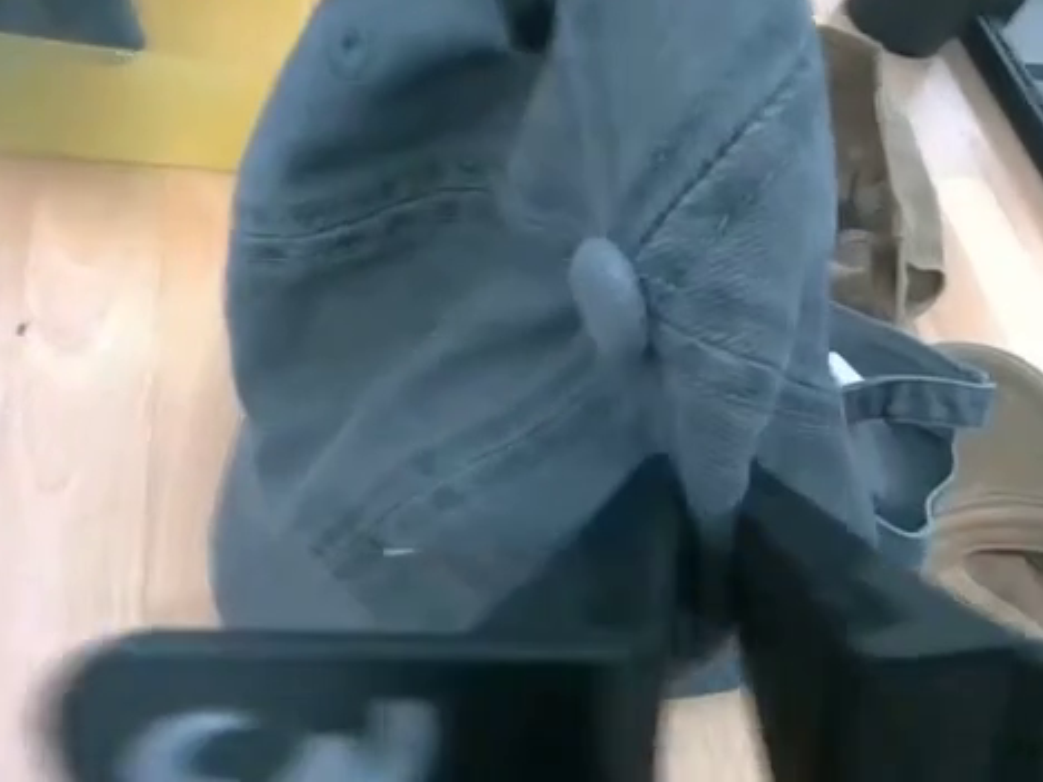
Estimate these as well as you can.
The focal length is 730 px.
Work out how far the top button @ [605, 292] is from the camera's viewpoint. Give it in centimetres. 9.0
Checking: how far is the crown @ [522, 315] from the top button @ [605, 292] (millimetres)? 27
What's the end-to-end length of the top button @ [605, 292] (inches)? 0.7
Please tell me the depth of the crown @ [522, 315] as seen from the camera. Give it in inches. 4.5
